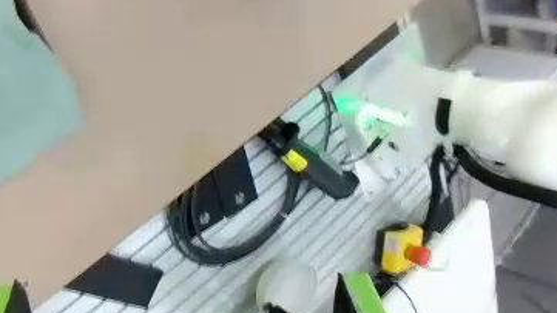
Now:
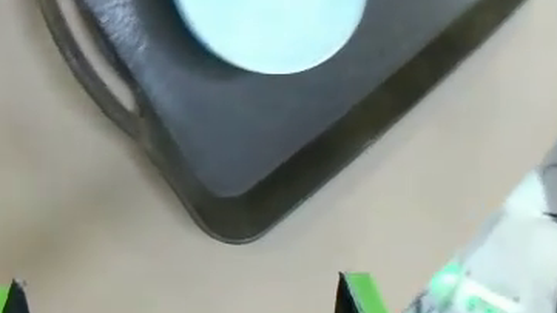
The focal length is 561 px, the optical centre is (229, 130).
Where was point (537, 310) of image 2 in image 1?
[422, 124]
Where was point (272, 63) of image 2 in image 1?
out of view
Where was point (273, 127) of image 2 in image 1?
out of view
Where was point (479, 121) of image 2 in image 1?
out of view
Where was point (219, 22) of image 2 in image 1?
out of view
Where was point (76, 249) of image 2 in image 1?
out of view
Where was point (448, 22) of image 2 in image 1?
out of view
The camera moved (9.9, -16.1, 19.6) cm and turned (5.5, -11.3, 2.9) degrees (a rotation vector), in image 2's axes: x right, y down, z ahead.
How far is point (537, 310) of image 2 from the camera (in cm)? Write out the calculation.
Same point in image 1: (422, 124)
Lens distortion: too large to triangulate
Depth by eye: about 55.6 cm
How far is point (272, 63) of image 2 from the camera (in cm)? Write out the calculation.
Same point in image 1: out of view, so can't triangulate
Depth by eye: about 28.8 cm
